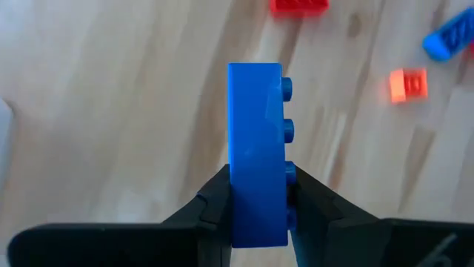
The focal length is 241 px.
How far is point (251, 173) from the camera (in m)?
0.084
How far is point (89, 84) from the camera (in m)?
0.257
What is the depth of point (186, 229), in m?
0.037
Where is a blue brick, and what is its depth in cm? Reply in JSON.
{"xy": [256, 184], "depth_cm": 8.3}
